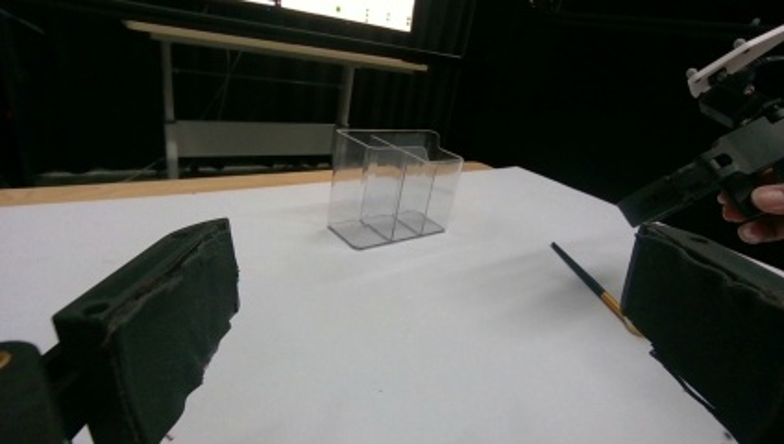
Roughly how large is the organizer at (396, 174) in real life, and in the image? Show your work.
Physical size ~ 13.3 cm
Edges: (331, 189), (455, 189)
Apparent size = 455 - 331 = 124 px
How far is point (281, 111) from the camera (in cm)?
201.9
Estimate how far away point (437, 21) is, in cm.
222.4
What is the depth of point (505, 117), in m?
1.532
